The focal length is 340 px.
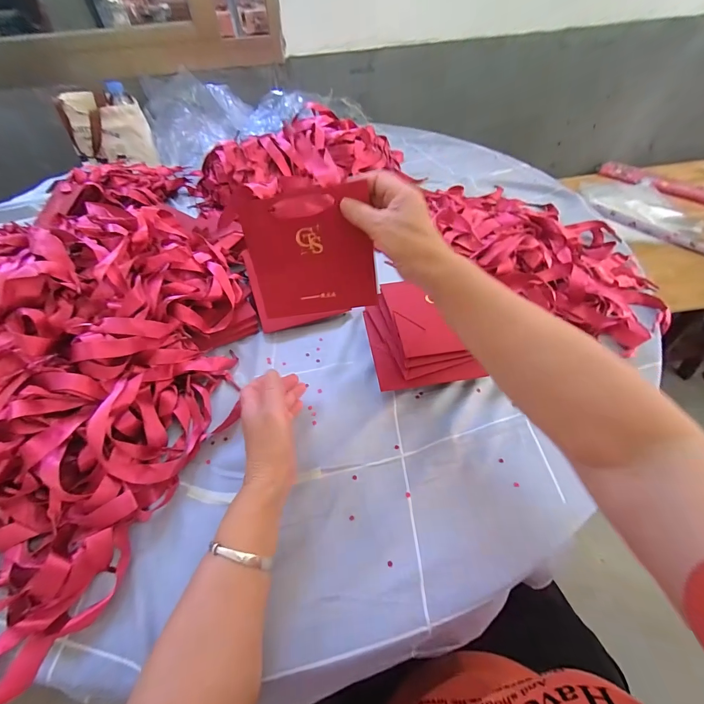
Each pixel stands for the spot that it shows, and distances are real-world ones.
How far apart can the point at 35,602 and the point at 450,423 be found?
0.439 meters

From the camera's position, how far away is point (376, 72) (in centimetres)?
123.2

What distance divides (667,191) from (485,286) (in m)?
1.941

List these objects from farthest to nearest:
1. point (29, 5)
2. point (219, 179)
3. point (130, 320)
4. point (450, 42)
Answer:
point (29, 5)
point (450, 42)
point (219, 179)
point (130, 320)

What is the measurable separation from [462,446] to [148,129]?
116.2 cm

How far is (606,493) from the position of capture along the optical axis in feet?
0.855

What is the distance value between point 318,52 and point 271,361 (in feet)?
4.071

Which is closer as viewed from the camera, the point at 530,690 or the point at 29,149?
the point at 530,690

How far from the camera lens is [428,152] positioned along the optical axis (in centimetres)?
99.7

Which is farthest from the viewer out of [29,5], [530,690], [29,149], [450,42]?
[29,5]

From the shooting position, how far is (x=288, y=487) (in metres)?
0.312

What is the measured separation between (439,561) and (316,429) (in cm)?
18.6

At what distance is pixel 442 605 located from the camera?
1.012ft

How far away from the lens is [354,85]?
1.243 meters

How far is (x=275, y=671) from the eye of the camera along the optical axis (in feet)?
0.891

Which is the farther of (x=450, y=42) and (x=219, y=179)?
(x=450, y=42)

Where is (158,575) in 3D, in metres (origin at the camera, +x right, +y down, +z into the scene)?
(-0.186, 0.215, 0.315)

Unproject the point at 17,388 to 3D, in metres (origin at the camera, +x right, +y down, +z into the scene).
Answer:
(-0.358, 0.039, 0.344)

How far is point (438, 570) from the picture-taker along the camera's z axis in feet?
1.065

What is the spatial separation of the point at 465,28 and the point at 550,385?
140.2 centimetres

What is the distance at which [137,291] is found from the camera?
391mm

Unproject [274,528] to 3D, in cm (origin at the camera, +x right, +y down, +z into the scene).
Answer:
(-7.1, 16.0, 30.2)

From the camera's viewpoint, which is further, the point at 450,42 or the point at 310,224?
the point at 450,42
